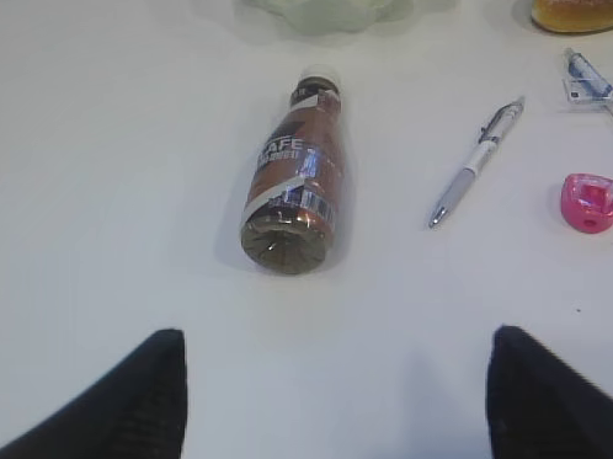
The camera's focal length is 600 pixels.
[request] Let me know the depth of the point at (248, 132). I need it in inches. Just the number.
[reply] 18.5
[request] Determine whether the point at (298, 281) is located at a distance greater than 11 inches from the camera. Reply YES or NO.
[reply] YES
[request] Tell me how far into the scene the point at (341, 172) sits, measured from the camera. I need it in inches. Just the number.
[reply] 15.9
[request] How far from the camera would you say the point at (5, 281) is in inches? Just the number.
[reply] 15.9
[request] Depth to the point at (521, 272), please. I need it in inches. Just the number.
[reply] 15.2
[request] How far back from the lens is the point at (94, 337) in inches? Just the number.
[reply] 14.8
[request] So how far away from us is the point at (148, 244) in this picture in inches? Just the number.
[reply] 16.3
